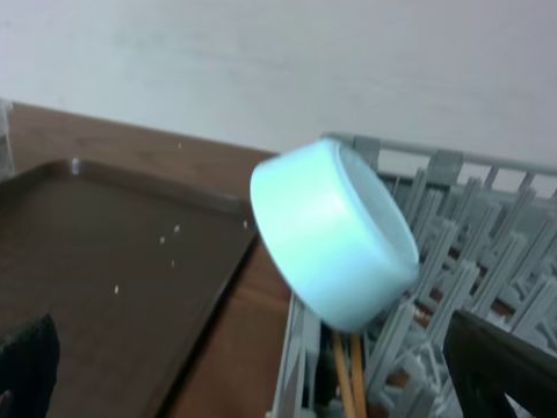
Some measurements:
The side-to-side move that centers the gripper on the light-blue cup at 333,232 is 3.9 centimeters to the right.
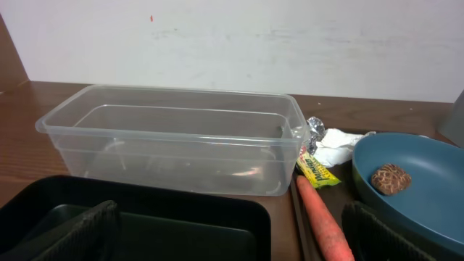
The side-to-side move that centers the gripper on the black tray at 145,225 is 10.2 centimeters to the left.
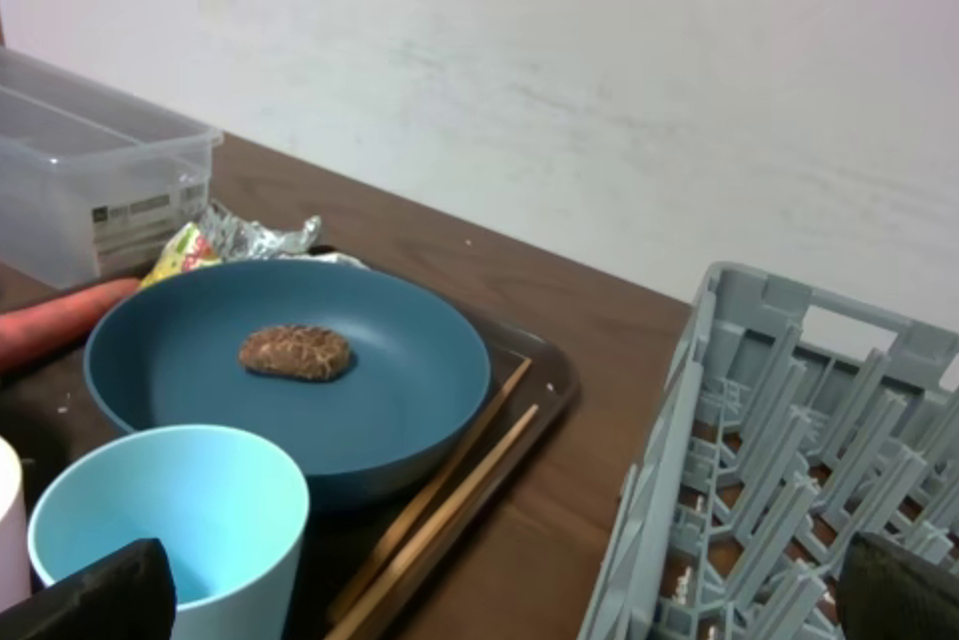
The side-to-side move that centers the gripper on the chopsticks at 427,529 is 4.1 centimeters to the left.
